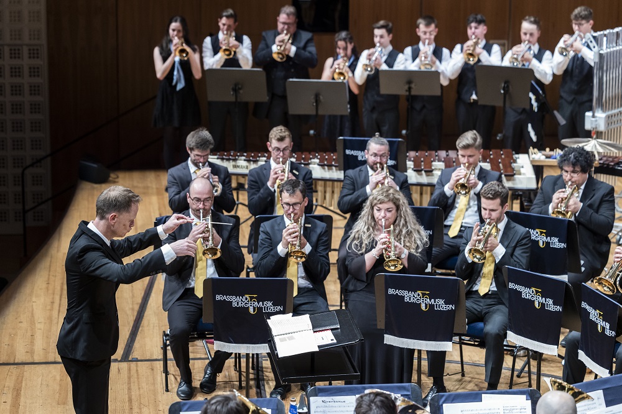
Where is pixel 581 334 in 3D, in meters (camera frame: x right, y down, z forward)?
(1.64, 0.77, 9.74)

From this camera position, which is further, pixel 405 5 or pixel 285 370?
pixel 405 5

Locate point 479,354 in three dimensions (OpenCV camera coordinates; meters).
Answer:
(1.30, 1.14, 12.43)

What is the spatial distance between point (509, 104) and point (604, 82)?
3.90 feet

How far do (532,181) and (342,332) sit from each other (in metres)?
6.18

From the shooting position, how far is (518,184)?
15.0m

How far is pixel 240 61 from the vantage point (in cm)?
1909

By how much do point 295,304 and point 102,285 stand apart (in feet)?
8.93

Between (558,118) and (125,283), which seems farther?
(558,118)

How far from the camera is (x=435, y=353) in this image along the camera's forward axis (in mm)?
10820

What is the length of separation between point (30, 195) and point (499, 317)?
1453 cm

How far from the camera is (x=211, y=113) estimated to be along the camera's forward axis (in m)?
19.7

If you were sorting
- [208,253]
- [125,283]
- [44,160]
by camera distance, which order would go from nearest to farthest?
1. [125,283]
2. [208,253]
3. [44,160]

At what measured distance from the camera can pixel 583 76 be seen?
18.5 metres

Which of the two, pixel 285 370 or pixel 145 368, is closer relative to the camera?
pixel 285 370

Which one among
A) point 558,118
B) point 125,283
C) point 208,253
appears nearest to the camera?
point 125,283

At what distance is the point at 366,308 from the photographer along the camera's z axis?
11.1 metres

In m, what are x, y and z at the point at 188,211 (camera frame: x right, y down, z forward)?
(-0.92, 0.03, 12.02)

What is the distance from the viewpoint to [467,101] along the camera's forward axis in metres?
19.5

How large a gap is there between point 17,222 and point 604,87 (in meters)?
11.3

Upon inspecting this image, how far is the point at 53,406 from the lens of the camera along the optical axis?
10914 millimetres

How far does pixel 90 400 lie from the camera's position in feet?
29.6

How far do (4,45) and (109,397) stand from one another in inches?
515
